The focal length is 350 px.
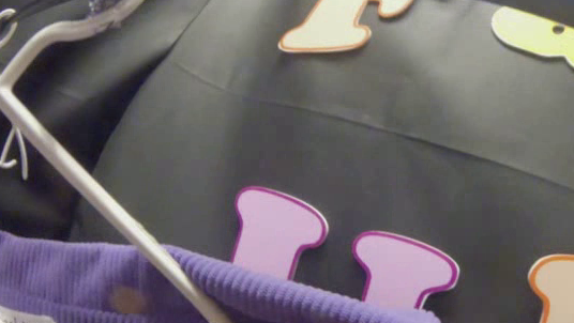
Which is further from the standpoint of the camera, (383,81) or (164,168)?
(164,168)

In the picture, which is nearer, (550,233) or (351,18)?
(550,233)

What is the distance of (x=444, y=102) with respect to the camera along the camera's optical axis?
0.397 metres

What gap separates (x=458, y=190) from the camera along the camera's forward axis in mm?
342

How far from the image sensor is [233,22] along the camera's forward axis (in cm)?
64.7

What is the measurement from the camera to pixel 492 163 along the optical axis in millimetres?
335

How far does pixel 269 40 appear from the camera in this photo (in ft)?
1.942

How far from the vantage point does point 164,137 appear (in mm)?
574

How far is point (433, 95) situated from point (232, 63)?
356 mm

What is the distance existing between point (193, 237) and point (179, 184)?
98 millimetres

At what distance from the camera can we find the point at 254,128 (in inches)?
19.91

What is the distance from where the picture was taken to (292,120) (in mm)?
483

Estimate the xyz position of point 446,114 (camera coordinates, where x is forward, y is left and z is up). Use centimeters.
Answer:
(38.8, -19.3, 6.9)

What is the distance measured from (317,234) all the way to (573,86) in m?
0.411

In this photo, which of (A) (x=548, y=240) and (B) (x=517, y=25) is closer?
(A) (x=548, y=240)

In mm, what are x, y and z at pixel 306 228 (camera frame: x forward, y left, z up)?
(408, -22, -90)

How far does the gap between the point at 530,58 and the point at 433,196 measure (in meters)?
0.280
